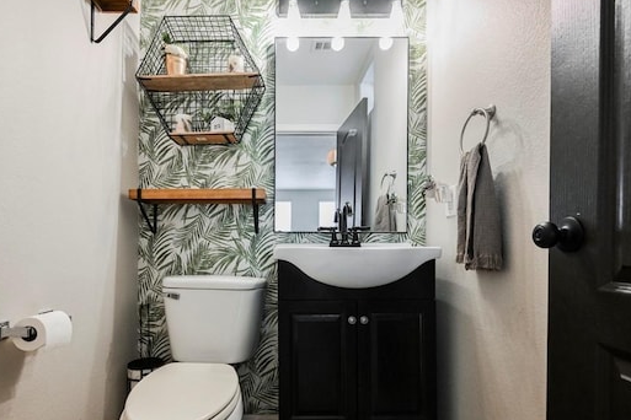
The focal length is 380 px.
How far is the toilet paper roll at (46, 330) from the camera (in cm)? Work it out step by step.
Endpoints: (11, 340), (72, 327)
Physical size: about 17.0 cm
Apparent size = sqrt((72 - 11)^2 + (340 - 327)^2) = 62 px
Distance from the camera = focal length * physical size / apparent size = 380 * 17.0 / 62 = 104.2 cm
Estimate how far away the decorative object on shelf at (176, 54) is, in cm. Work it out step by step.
Endpoints: (166, 32), (173, 75)
Physical size: about 21.0 cm
Apparent size = sqrt((173 - 166)^2 + (75 - 32)^2) = 44 px
Distance from the camera = focal length * physical size / apparent size = 380 * 21.0 / 44 = 181.4 cm
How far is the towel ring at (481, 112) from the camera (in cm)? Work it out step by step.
Endpoints: (479, 107), (462, 154)
Physical size: about 17.2 cm
Apparent size = sqrt((479 - 462)^2 + (154 - 107)^2) = 50 px
Distance from the camera = focal length * physical size / apparent size = 380 * 17.2 / 50 = 130.7 cm
